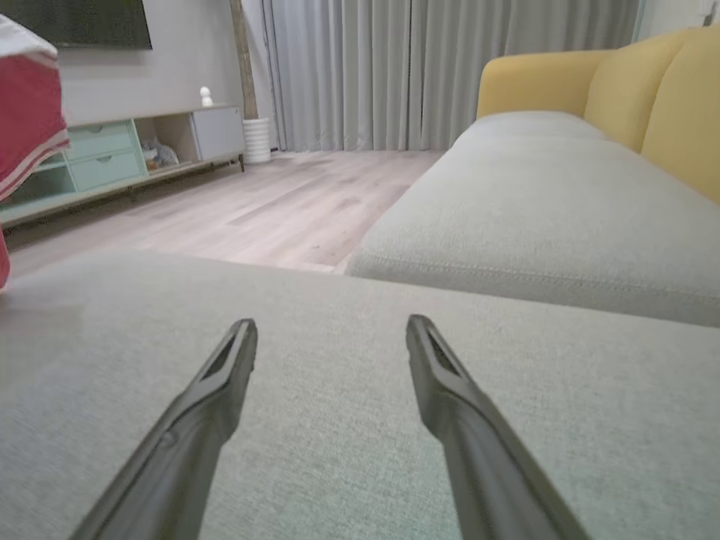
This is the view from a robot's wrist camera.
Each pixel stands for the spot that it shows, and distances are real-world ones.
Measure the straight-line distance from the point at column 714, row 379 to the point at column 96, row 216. 2.52 meters
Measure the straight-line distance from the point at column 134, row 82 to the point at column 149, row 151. 0.46 meters
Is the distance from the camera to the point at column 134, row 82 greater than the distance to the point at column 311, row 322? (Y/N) Y
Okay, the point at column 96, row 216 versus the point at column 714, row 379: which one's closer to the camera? the point at column 714, row 379
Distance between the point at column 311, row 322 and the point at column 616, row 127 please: 1.65 meters
